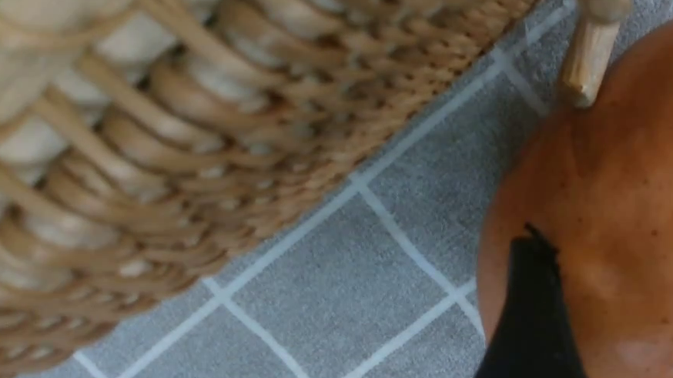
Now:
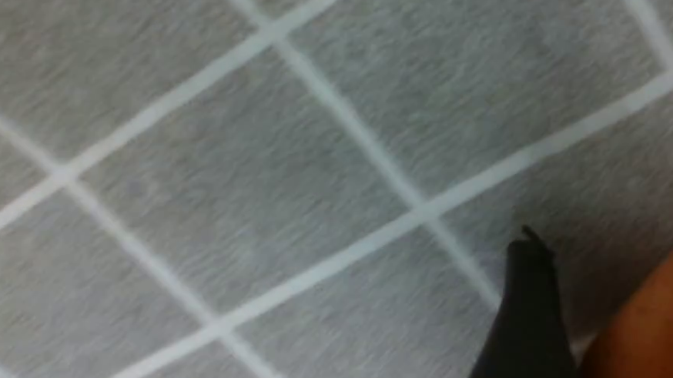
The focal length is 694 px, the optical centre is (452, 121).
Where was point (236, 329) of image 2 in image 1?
out of view
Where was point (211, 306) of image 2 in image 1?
out of view
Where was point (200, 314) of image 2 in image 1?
out of view
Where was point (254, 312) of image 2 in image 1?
out of view
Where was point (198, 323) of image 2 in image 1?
out of view
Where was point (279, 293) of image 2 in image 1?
out of view
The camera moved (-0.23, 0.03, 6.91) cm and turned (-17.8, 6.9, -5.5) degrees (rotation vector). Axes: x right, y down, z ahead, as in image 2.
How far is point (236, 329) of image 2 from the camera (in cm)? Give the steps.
Same point in image 1: out of view, so can't triangulate
Estimated depth ≈ 12.8 cm
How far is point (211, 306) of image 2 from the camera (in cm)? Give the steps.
Same point in image 1: out of view, so can't triangulate
Estimated depth ≈ 12.7 cm
